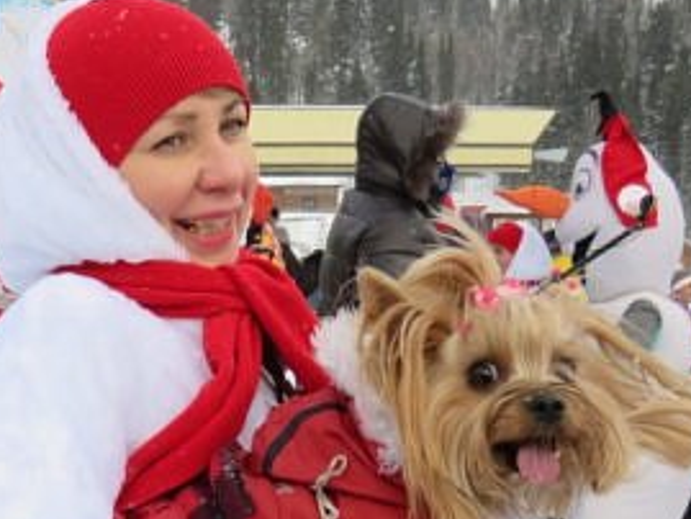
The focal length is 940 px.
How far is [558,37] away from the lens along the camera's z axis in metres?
80.3

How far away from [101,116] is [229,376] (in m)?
0.36

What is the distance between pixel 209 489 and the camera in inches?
42.1

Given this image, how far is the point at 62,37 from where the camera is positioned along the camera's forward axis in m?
1.20

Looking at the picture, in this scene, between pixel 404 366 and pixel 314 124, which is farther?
pixel 314 124

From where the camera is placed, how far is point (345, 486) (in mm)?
1106

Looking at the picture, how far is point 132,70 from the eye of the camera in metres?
1.16

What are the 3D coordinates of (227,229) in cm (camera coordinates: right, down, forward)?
(-16, -4, 124)

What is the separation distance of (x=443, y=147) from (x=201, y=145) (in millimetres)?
2331

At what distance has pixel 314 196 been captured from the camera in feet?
120

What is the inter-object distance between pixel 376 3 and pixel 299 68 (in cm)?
886

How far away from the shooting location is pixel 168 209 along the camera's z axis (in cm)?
118

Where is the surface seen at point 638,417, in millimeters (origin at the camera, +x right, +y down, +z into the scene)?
(344, 194, 1205)

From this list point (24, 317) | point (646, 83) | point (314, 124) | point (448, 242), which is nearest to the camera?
point (24, 317)

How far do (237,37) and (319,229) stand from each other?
1908 inches

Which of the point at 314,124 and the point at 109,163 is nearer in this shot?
the point at 109,163

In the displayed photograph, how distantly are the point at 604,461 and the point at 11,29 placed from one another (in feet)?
35.2

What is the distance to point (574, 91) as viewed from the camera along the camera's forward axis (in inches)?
2452

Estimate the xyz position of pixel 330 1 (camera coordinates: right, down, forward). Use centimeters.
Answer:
(-155, -1958, 7515)

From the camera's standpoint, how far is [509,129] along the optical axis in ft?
135

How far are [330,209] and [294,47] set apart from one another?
36.5 meters

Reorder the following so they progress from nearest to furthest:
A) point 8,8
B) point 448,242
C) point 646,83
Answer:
point 448,242, point 8,8, point 646,83

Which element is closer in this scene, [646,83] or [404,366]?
[404,366]
